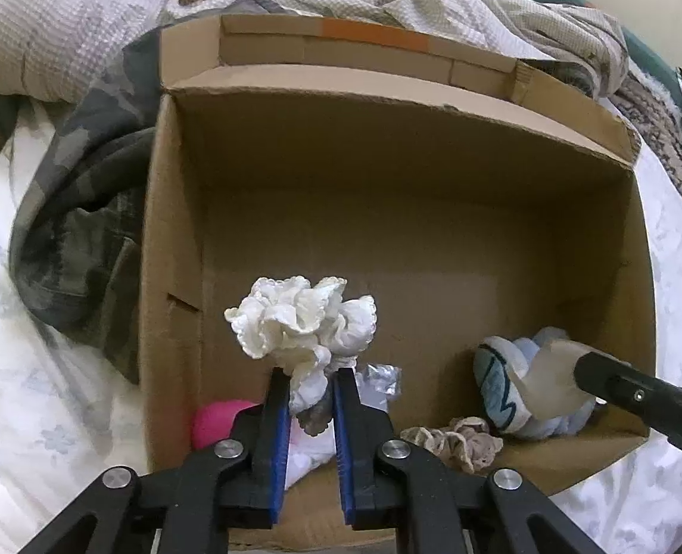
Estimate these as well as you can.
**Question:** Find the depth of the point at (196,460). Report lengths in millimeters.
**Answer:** approx. 71 millimeters

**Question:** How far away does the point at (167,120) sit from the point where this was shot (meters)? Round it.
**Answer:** approx. 0.13 meters

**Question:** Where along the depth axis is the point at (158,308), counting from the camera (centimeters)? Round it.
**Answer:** approx. 12 centimeters

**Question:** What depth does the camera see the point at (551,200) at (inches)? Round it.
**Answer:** approx. 10 inches

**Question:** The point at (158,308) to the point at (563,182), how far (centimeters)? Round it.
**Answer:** approx. 25 centimeters

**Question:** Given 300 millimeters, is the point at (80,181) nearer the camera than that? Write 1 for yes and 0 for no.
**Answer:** 1

